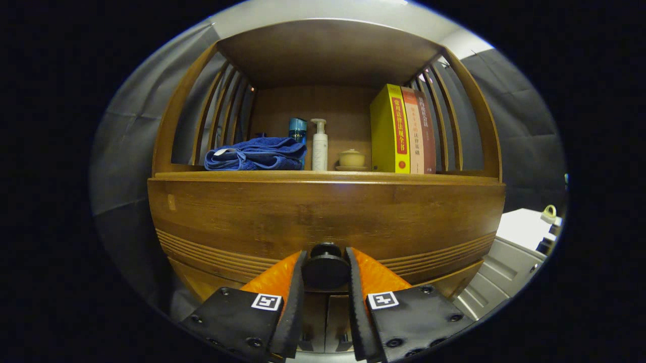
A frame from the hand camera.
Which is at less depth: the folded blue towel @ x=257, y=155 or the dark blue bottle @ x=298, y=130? The folded blue towel
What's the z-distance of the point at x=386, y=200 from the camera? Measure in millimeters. 142 millimeters
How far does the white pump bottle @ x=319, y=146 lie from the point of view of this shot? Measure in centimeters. 46.3 centimeters
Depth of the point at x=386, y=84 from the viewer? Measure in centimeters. 33.2 centimeters
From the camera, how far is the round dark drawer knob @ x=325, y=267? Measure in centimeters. 11.1 centimeters
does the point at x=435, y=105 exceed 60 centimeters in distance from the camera No
